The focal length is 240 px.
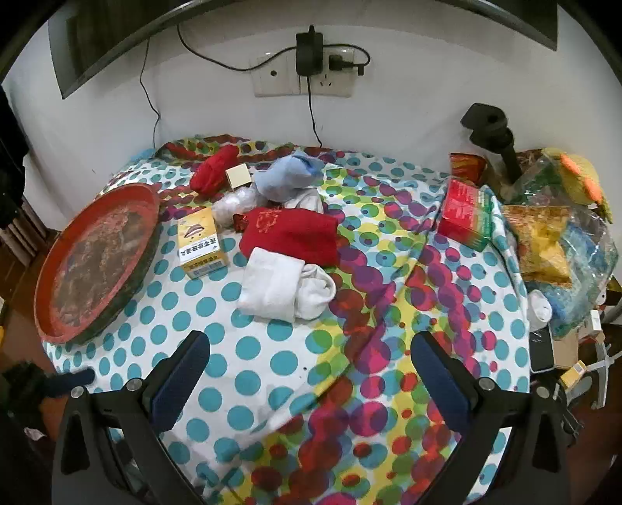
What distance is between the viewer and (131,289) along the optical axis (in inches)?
9.55

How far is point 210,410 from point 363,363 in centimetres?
14.8

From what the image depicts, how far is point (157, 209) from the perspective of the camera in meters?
0.29

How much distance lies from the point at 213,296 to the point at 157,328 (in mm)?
79

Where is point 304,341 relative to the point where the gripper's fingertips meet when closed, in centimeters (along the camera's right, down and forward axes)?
(-0.6, 3.5, 8.5)

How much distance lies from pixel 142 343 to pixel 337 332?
0.22 m

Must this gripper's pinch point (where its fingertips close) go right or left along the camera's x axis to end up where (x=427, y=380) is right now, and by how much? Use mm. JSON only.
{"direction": "right", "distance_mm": 50}

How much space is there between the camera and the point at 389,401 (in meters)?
0.17

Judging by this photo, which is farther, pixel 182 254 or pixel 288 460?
pixel 182 254

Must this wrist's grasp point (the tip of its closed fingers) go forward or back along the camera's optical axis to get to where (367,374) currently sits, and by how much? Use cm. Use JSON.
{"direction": "forward", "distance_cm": 6.3}

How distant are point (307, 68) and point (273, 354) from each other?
356mm

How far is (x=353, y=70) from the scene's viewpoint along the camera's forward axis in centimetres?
27.2

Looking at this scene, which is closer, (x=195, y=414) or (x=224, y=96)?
(x=195, y=414)

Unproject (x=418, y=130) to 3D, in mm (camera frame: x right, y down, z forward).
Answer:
(183, -227, 331)

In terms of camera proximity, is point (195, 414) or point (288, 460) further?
point (195, 414)

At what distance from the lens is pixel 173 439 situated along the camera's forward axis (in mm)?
153

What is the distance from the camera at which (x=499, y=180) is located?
292 mm

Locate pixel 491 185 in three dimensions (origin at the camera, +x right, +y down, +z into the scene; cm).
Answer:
(30.9, -13.5, 30.6)

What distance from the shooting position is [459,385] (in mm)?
63

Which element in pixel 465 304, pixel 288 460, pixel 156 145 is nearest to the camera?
pixel 288 460

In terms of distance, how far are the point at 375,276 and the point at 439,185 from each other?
22.7cm

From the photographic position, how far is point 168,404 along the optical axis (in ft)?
0.21

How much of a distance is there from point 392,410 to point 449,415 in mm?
130

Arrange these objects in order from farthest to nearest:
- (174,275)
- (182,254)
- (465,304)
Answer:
(174,275)
(182,254)
(465,304)

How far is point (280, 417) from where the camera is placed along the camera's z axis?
158mm

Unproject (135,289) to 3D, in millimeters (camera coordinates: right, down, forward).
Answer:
(-227, 34, 249)

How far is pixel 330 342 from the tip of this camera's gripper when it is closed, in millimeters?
92
